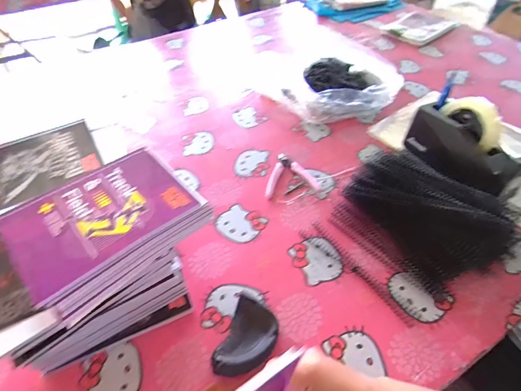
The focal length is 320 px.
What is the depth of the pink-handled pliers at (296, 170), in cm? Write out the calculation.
Opposite edges: (265, 190), (322, 190)
Actual size across the line of sight ≈ 11.2 cm
Size in the image = 322 − 265 = 57 px
Distance = focal length × actual size ÷ size in the image = 320 × 11.2 ÷ 57 = 62.9 cm
